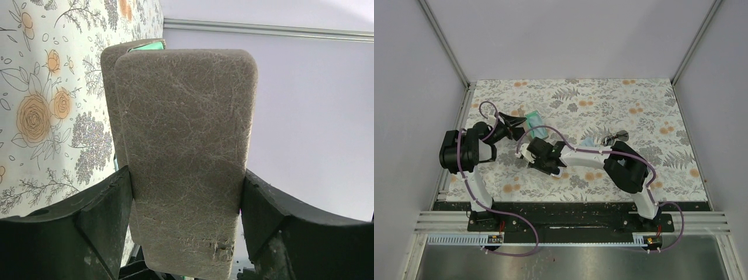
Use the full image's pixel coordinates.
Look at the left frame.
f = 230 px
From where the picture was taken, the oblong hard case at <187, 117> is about 0.11 m away.
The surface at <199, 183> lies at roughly 0.12 m from the camera.
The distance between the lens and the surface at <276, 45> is 0.89 m.
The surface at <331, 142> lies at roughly 0.92 m from the camera.
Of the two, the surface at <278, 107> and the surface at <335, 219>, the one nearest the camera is the surface at <335, 219>.
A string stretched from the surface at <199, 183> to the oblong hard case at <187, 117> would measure 0.04 m.
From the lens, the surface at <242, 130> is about 0.11 m away.
